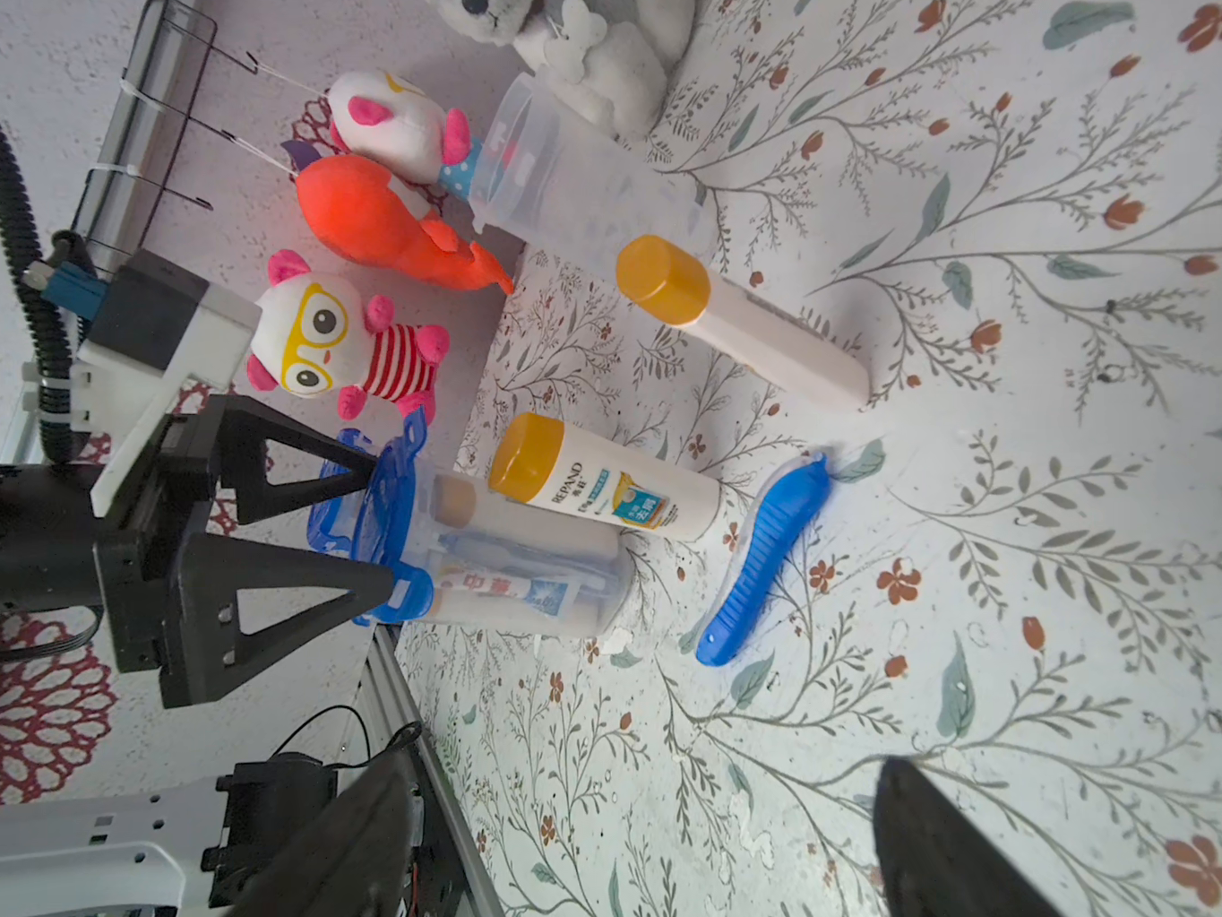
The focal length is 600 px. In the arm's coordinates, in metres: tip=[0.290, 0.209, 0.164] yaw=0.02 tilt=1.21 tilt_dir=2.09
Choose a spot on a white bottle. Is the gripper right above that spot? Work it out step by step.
White bottle: pixel (670, 283)
Where the gripper would land: (1057, 806)
Offset right in the image: about -0.030 m
Offset up in the image: about 0.144 m
Image right, in the arm's axes = (cos(yaw), sin(yaw)) = (cos(0.02), sin(0.02)) = (1.000, 0.020)
Image up, in the arm's axes = (-sin(yaw), cos(yaw)) = (-0.020, 1.000)
Move = offset right * image right + offset up * image up = -0.030 * (1.000, 0.020) + 0.144 * (-0.020, 1.000) = (-0.033, 0.143) m
Target = tip + move = (0.290, 0.209) + (-0.033, 0.143) = (0.257, 0.352) m
Distance to move = sqrt((-0.033)^2 + 0.143^2) = 0.147 m
Lined up (within 0.02 m)? 0.147 >= 0.02, so no
